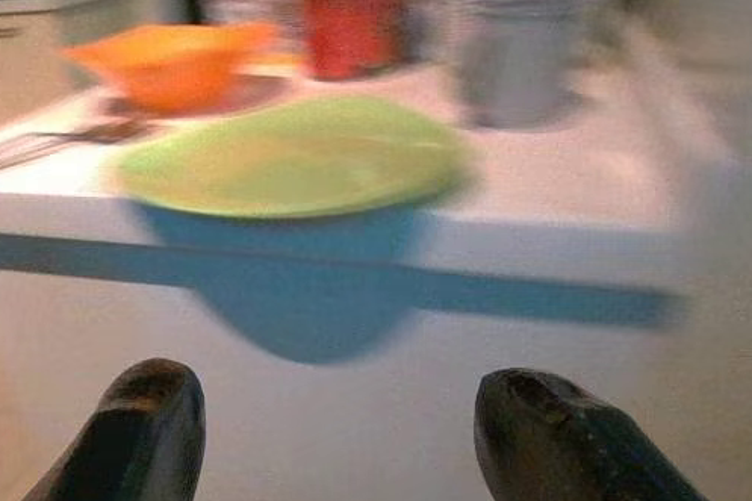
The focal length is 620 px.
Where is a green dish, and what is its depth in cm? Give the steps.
Pixel: (286, 177)
Opposite edges: (124, 190), (456, 134)
Size in pixels = sqrt((456 - 124)**2 + (190 - 134)**2) = 337 px
Actual size ~ 20.2 cm
Depth = focal length * actual size / size in pixels = 620 * 20.2 / 337 = 37.2 cm
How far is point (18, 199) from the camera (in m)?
0.42
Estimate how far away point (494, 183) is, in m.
0.35
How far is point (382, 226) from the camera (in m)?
0.33
